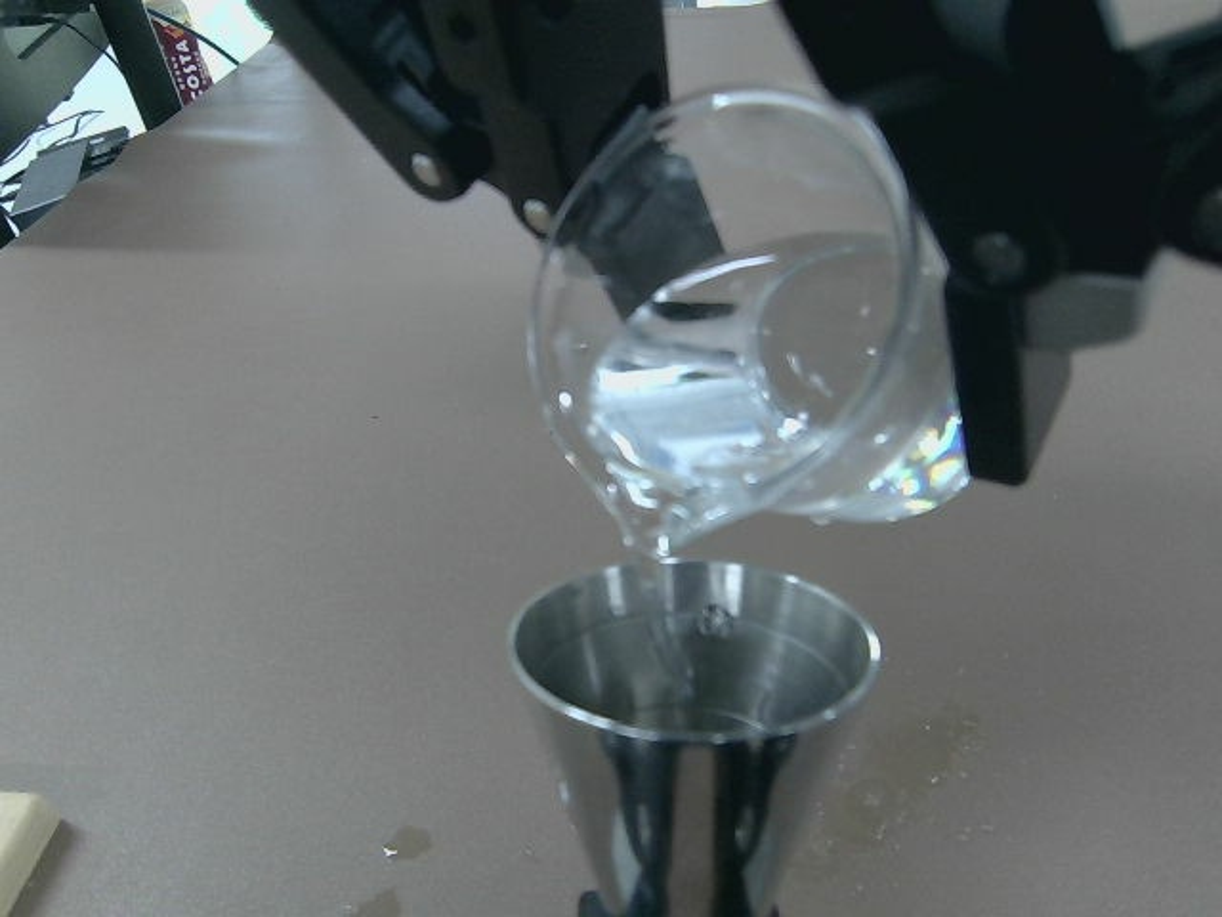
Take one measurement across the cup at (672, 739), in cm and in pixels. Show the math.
Real size ≈ 3.5 cm
Edge pixels: (547, 739), (842, 739)
Size in pixels = 842 − 547 = 295 px
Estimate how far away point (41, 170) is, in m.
0.90
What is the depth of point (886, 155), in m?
0.09
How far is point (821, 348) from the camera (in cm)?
10.9
